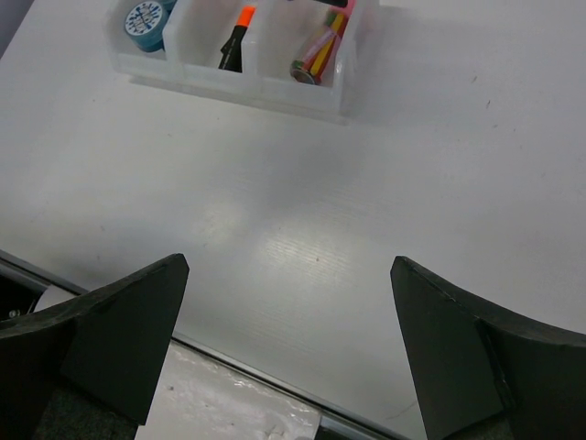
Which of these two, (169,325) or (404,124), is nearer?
(169,325)

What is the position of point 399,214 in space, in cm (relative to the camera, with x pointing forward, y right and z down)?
(40.0, 10.9, -0.4)

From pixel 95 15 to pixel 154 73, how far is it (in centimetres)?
24.1

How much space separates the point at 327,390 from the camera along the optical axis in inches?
14.56

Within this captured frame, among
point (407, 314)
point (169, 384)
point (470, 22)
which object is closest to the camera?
point (407, 314)

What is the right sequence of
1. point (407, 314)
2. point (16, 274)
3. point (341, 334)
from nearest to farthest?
point (407, 314)
point (341, 334)
point (16, 274)

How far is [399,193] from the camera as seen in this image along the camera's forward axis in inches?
15.96

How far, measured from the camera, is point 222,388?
39.4cm

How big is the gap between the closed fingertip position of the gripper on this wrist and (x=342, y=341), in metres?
0.26

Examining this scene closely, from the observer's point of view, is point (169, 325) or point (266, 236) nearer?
point (169, 325)

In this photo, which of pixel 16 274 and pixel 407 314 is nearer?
pixel 407 314

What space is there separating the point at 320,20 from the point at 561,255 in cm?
40.8

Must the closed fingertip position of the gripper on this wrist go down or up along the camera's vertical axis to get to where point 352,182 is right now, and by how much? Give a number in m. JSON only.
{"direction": "up", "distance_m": 0.060}

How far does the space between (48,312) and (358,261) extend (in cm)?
33.5

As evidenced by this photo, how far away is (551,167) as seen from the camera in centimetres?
37.3

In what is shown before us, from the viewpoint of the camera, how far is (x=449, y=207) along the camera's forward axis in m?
0.39

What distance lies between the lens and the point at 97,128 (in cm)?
54.5

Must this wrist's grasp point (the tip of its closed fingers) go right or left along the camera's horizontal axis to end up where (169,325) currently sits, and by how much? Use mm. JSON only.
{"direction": "left", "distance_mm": 43}

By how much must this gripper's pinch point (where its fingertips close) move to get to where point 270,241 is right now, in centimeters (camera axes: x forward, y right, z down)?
(27.9, -3.1, 0.9)

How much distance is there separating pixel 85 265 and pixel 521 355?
1.771 feet

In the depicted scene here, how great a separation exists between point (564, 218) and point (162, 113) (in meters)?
0.52

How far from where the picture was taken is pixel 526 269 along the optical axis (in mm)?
354

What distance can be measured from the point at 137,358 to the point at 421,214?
0.34 m

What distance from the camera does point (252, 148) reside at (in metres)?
0.47

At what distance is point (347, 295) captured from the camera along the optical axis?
0.39 metres

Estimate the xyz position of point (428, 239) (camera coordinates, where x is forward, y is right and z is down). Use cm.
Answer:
(38.5, 13.6, 2.4)

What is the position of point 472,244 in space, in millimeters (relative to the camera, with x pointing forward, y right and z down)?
(373, 178, 28)
